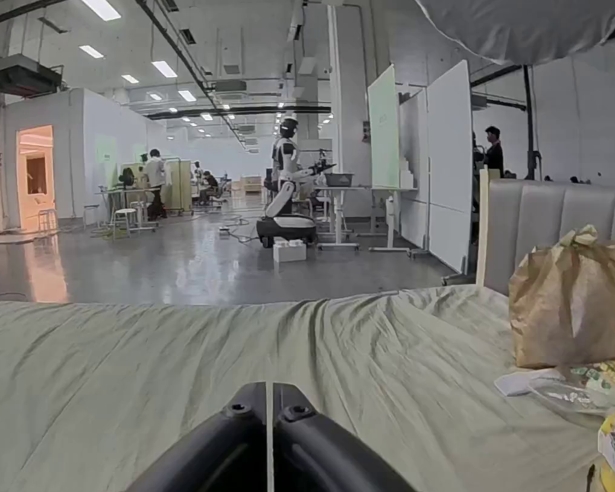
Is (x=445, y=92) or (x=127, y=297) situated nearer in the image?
(x=127, y=297)

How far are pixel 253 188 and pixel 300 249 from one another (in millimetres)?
3537

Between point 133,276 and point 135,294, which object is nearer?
point 135,294

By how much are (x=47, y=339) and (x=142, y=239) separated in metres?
4.511

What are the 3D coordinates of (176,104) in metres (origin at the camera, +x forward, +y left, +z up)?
(6.815, 2.859, 3.155)

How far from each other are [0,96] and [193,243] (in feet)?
19.504

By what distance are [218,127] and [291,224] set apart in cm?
402.3

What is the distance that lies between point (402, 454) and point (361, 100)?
19.638ft

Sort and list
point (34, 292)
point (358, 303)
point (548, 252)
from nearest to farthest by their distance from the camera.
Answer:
point (548, 252) → point (358, 303) → point (34, 292)

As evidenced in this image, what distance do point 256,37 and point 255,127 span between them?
2.125 meters

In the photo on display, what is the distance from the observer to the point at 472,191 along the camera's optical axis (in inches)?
97.04

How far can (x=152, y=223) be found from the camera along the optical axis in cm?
575.8

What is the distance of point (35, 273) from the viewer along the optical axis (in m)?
3.009

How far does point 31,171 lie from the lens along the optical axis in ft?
18.700

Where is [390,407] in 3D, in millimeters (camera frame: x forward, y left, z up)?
(507, -137, -258)

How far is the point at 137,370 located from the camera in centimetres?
58.0

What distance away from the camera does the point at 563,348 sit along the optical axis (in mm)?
516

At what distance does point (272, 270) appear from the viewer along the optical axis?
3.223 m

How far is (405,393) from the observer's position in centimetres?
53.9

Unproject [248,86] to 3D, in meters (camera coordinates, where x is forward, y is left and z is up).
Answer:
(7.052, 1.266, 3.568)

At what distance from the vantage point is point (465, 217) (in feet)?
8.489

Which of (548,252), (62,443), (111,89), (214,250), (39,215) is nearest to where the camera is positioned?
(62,443)

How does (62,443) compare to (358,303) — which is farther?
(358,303)
